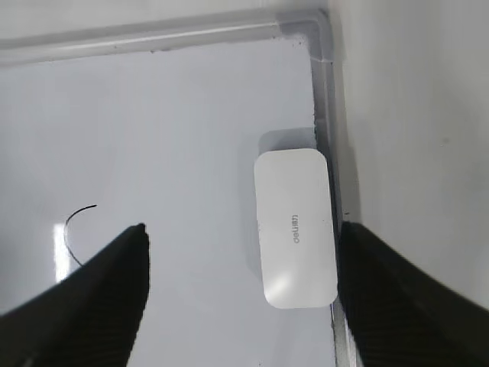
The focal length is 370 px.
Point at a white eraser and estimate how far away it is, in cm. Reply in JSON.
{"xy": [294, 217], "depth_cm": 31.3}
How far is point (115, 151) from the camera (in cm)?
35.7
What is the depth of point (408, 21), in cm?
33.4
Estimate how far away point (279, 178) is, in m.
0.316
